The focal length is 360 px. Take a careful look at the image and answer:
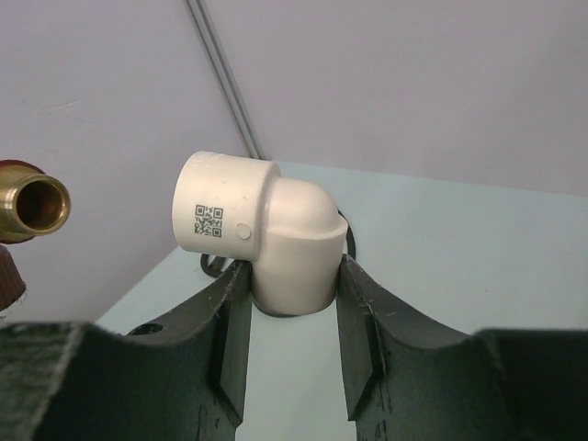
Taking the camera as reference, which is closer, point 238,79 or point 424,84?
point 424,84

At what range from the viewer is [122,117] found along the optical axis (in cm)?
68.1

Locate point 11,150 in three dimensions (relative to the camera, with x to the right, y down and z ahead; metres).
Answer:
(-0.454, -0.115, 0.562)

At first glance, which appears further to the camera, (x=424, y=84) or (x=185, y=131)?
(x=185, y=131)

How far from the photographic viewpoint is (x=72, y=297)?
2.206ft

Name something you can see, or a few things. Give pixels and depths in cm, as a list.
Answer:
- elbow (262, 230): 11.9 cm

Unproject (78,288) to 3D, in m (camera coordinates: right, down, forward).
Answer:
(-0.419, 0.124, 0.680)

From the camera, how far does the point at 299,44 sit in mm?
668

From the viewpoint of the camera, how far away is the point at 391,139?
68.8cm

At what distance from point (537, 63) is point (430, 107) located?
16.2 cm

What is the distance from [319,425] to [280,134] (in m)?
0.637

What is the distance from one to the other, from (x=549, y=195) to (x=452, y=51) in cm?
28.0

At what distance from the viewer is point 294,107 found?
2.551ft

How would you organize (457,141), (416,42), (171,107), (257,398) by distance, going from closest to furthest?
(257,398), (416,42), (457,141), (171,107)

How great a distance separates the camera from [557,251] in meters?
0.494

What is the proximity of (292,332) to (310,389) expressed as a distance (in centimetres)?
9.2

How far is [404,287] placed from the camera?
525mm

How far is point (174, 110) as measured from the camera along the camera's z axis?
76.0cm
